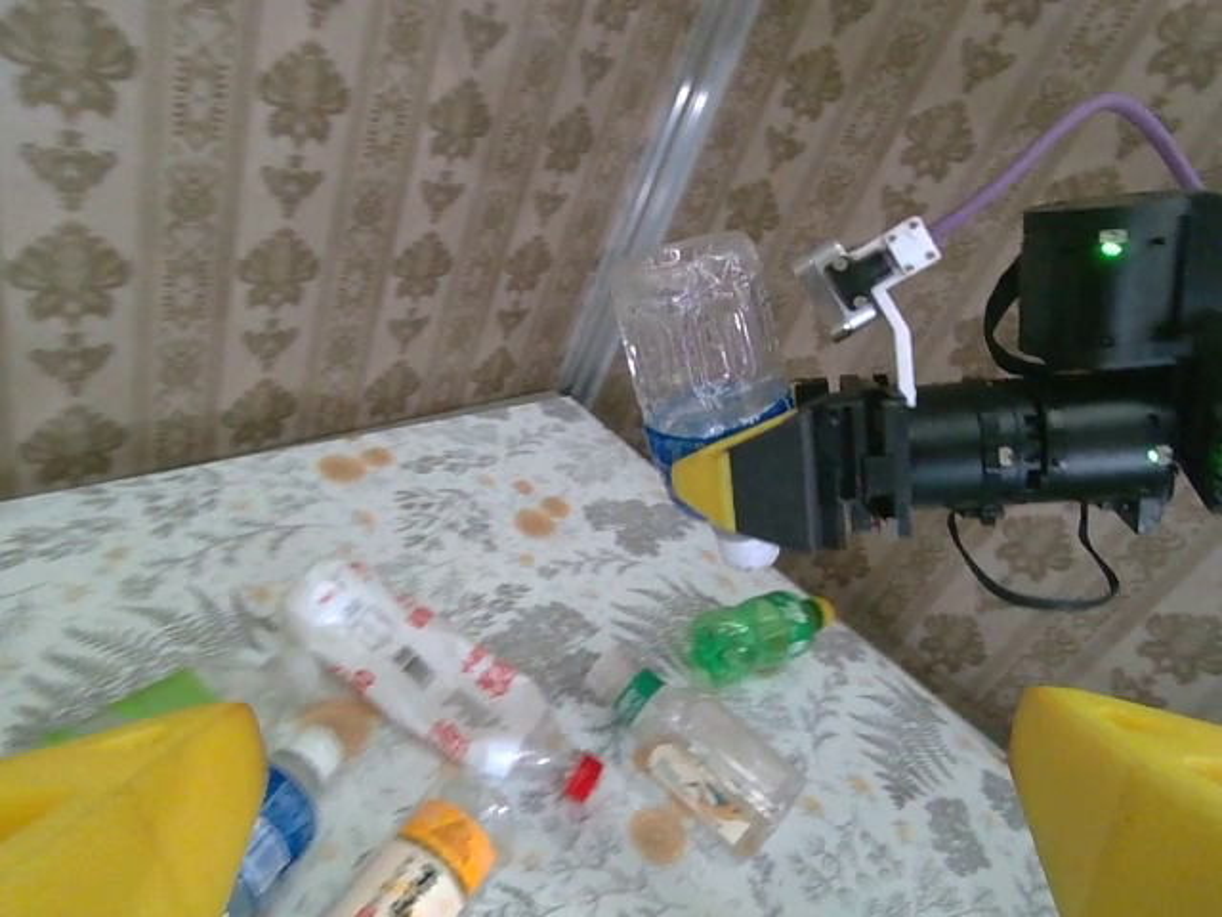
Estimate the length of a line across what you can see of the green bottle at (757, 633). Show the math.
True size ~ 6.1 cm
Edges: (746, 598), (770, 669)
Size in the image = sqrt((770 - 746)**2 + (669 - 598)**2) = 75 px
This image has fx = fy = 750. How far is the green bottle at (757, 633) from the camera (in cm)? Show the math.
Depth = focal length * true size / size in the image = 750 * 6.1 / 75 = 61.0 cm
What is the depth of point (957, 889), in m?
0.541
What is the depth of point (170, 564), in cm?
51.7
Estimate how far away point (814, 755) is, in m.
0.596
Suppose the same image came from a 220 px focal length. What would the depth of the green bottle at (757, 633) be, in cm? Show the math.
Depth = focal length * true size / size in the image = 220 * 6.1 / 75 = 17.9 cm
